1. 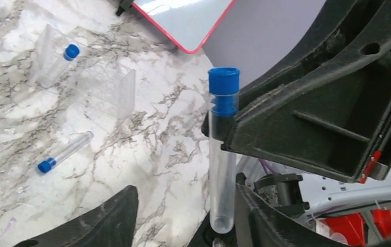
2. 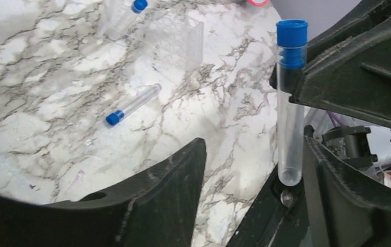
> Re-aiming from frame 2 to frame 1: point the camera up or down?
up
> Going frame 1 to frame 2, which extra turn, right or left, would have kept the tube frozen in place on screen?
right
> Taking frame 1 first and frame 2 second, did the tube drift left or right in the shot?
right
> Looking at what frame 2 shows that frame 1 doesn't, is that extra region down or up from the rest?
down
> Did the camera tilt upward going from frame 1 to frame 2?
no
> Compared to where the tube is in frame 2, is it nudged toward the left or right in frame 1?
left
